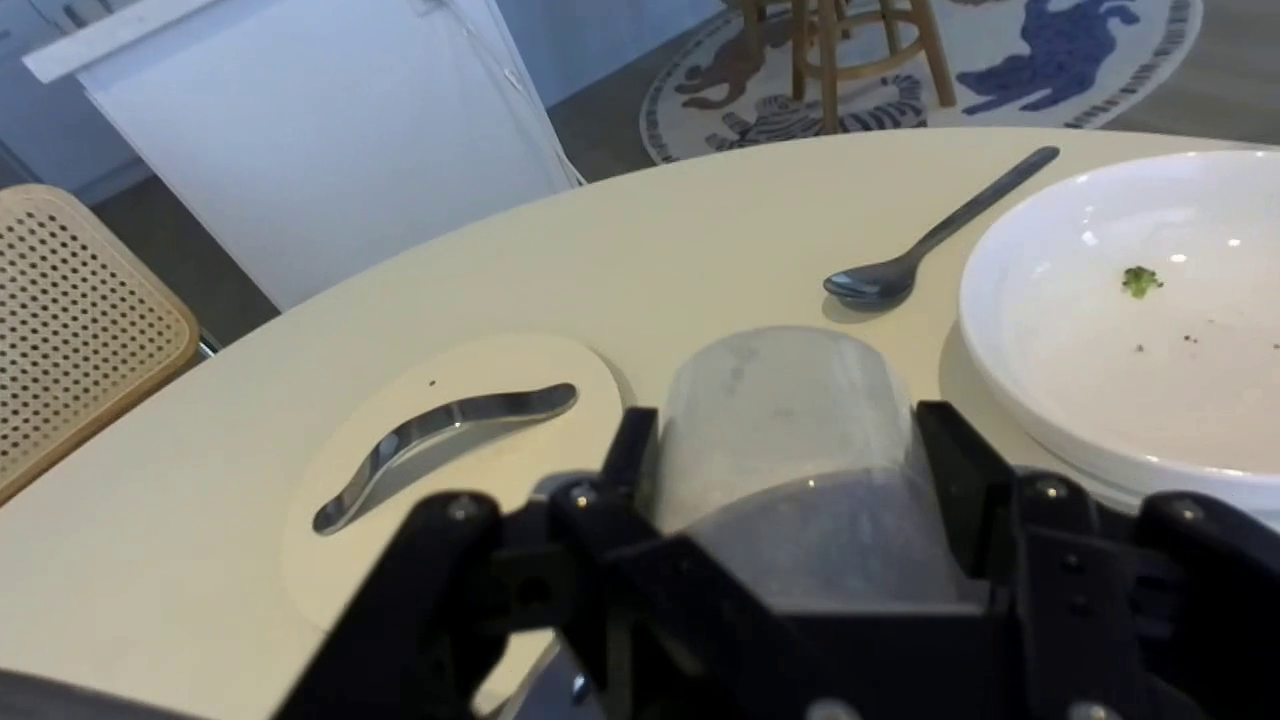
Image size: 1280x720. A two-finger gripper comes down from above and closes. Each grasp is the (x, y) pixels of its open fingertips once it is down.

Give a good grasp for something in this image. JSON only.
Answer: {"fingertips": [[849, 263], [898, 320]]}

